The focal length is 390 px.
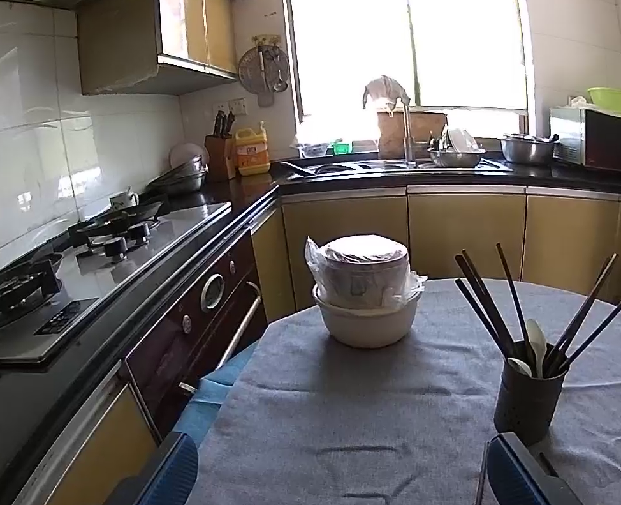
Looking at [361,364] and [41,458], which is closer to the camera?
[41,458]

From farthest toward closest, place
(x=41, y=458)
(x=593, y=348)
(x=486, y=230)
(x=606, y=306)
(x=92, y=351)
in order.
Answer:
(x=486, y=230)
(x=606, y=306)
(x=593, y=348)
(x=92, y=351)
(x=41, y=458)

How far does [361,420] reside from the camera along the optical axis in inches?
17.76

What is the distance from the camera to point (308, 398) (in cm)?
50.6

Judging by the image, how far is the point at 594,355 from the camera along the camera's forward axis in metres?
0.491

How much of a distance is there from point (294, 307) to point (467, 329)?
854 millimetres

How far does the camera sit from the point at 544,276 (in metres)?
1.253

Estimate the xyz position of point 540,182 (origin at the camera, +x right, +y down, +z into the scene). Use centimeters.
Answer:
(76.6, -27.3, 116.0)

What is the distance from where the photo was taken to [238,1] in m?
1.574

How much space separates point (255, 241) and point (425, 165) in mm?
854

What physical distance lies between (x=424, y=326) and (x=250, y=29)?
5.283 ft

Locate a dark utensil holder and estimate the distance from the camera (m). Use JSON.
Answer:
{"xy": [530, 398], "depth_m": 0.347}

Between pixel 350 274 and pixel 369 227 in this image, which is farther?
pixel 369 227

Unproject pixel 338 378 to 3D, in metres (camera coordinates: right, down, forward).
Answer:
(0.040, 0.180, 0.539)

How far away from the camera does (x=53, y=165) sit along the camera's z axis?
3.116ft

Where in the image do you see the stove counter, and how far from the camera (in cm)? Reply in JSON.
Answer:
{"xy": [21, 313], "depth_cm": 49.5}

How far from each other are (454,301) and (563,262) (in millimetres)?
817

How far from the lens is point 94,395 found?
1.192ft

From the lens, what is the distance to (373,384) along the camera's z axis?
1.701 ft
